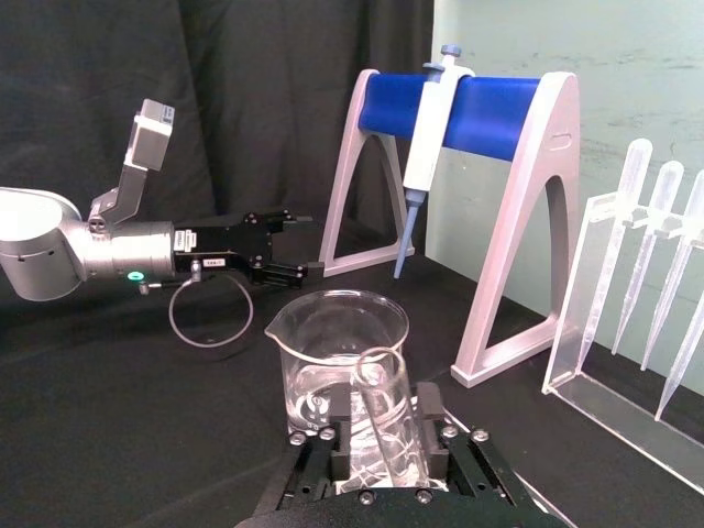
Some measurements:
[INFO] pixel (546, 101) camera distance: 33.8 cm.
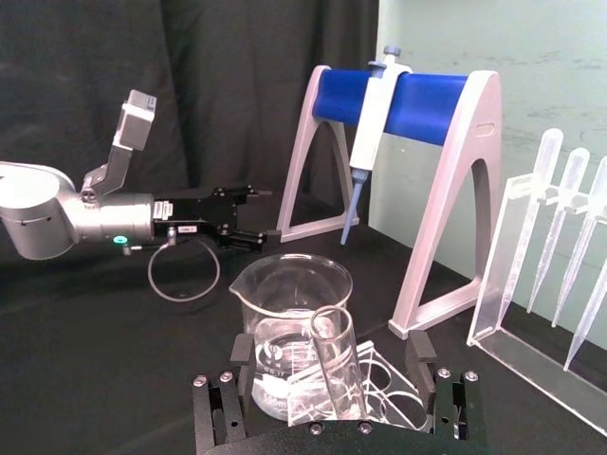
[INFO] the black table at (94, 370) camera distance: 37.5 cm.
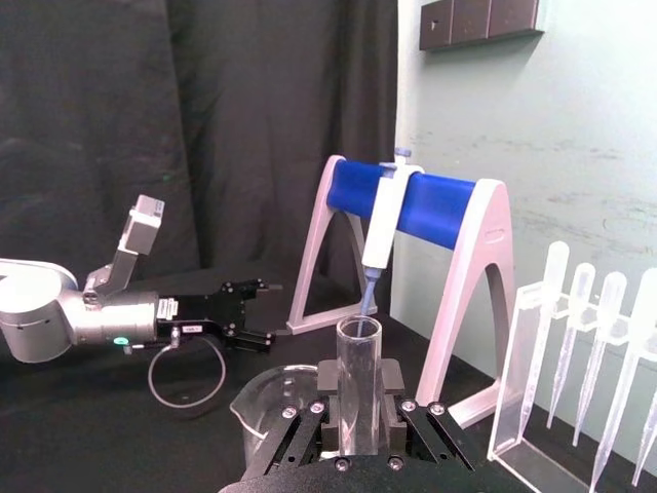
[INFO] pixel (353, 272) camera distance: 108.2 cm.
